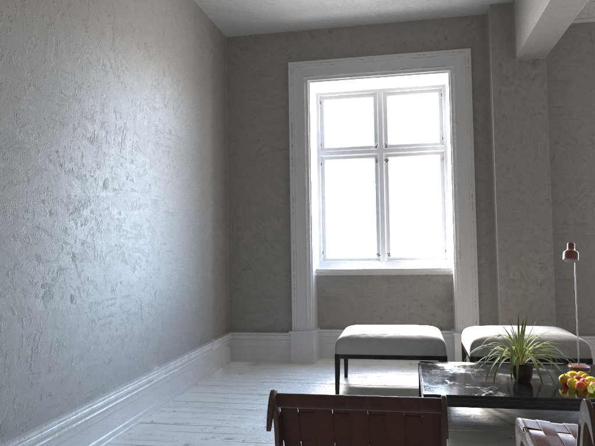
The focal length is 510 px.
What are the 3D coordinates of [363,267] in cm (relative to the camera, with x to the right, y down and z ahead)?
(45, 46, 533)

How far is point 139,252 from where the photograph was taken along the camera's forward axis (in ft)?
11.4

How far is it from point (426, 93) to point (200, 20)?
2.34 m

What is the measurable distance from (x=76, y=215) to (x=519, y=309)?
3618 millimetres

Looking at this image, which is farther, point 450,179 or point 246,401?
point 450,179

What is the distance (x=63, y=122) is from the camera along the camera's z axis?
273 cm

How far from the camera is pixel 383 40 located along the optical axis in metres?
5.03

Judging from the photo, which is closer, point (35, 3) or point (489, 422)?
point (35, 3)

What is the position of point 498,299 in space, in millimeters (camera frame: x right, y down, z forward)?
(1593, 680, 4578)

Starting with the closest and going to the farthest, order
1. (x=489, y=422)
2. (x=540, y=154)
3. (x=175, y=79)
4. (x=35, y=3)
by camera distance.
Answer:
(x=35, y=3) < (x=489, y=422) < (x=175, y=79) < (x=540, y=154)

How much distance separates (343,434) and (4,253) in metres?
1.74

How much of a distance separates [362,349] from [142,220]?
72.4 inches

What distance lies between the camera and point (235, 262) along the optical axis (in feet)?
17.0

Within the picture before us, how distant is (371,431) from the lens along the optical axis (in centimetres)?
153

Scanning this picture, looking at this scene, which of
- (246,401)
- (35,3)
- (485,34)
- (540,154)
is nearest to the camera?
(35,3)

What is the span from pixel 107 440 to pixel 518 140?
395 centimetres

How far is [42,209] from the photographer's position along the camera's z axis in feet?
8.39

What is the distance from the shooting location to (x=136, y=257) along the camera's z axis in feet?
11.3

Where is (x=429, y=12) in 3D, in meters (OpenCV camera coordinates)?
(1.02, -1.97, 4.82)

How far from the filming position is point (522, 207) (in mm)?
4555

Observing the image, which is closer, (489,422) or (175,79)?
(489,422)

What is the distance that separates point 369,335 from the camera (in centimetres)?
389

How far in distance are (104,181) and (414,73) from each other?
3.12 metres
